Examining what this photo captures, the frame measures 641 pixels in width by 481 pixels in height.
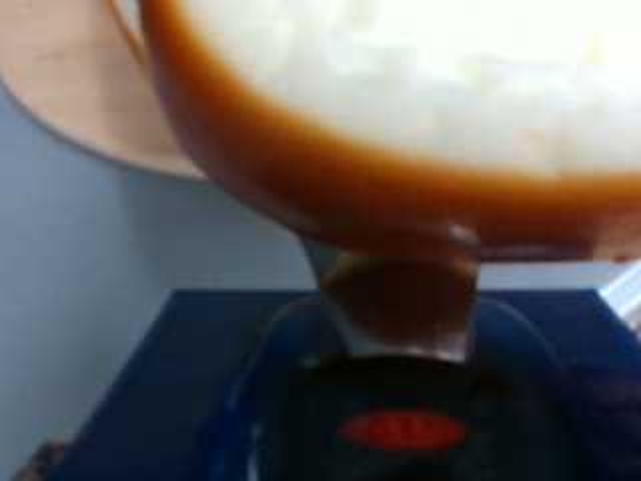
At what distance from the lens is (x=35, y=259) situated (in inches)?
6.16

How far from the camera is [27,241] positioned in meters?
0.158

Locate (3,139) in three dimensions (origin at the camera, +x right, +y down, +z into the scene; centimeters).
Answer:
(-8.8, -2.7, 16.6)

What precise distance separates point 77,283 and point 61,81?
2.00 inches

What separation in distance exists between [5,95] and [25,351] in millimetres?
72

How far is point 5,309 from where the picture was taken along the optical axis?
0.153 meters

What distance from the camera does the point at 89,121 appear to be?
151 millimetres

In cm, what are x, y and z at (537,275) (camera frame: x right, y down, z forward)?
(5.1, 0.9, 15.1)

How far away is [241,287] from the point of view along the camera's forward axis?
0.503 feet

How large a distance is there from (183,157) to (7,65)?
0.053 m

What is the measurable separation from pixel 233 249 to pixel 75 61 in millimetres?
62

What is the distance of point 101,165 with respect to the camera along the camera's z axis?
0.536ft

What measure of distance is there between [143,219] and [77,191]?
0.020 metres

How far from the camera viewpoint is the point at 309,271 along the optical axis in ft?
0.506

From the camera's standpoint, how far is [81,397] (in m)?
0.147

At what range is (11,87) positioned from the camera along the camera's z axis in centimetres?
15.4

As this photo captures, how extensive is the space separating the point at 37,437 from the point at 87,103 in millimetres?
81

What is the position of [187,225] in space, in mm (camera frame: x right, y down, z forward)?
(-37, -4, 158)
